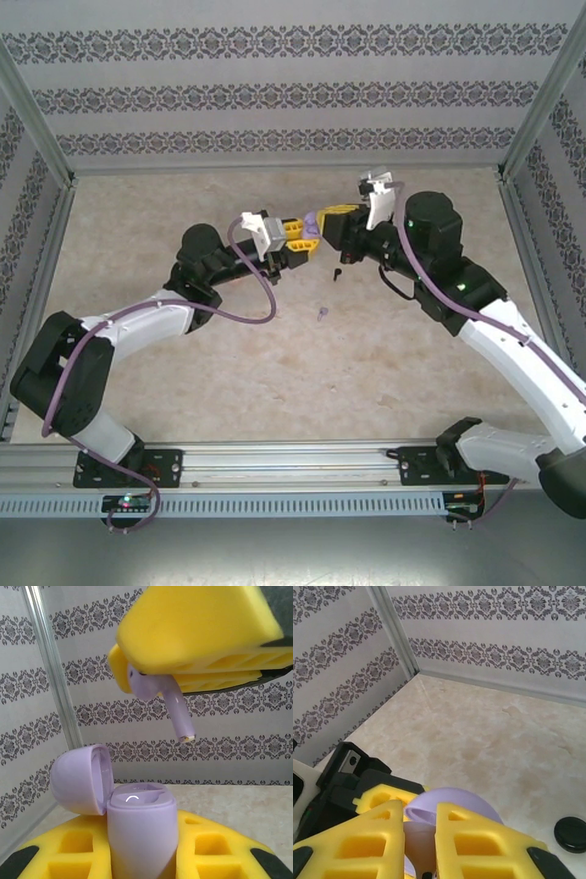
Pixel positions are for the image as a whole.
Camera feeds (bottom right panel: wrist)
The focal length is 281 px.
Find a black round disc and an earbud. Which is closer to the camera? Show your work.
Black round disc: at (574, 834), depth ~ 37.9 cm
Earbud: at (424, 850), depth ~ 9.1 cm
Compare the depths: 9.1 < 37.9
Answer: earbud
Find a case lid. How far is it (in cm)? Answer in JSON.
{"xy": [454, 794], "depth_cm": 12.6}
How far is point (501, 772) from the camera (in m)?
0.52
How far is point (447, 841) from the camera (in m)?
0.07
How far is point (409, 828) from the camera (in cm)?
9.3
